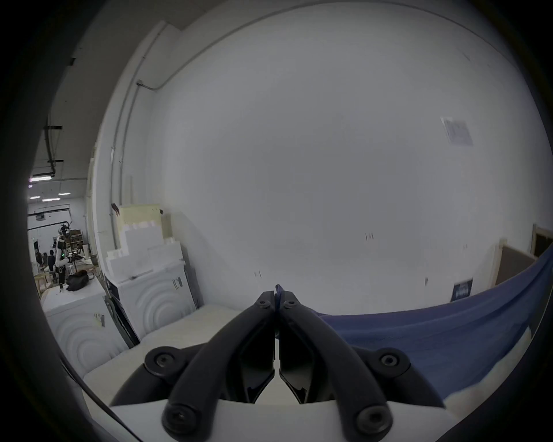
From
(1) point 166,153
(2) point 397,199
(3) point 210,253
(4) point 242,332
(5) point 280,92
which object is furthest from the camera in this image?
(1) point 166,153

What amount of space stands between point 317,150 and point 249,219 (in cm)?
54.3

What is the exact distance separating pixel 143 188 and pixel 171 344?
1.73m

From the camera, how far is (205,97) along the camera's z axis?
103.2 centimetres

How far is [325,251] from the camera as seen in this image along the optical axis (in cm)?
79.5

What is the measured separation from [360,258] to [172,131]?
6.180ft

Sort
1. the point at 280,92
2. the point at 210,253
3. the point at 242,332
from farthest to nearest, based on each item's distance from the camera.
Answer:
the point at 210,253 → the point at 280,92 → the point at 242,332

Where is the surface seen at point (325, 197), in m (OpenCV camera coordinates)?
(0.233, -0.116, 0.769)

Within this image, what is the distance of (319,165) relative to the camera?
76.1 cm

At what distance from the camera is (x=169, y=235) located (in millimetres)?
1346

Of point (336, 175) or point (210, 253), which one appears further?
point (210, 253)

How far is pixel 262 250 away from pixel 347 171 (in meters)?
0.63

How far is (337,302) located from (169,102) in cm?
248.6

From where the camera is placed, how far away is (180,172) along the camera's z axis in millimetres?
1195

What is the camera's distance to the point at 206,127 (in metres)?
1.04

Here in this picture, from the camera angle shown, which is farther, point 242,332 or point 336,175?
point 336,175

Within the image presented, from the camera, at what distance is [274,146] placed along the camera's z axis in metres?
0.84

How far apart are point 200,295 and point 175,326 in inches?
20.74

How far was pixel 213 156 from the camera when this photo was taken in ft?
3.35

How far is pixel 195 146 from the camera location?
1097 millimetres

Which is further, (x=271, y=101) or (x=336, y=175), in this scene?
(x=271, y=101)

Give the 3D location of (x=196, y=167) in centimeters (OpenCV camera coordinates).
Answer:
(-61.3, -41.0, 110.4)

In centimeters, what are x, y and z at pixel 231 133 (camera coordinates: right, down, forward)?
(-30.1, -58.5, 94.9)
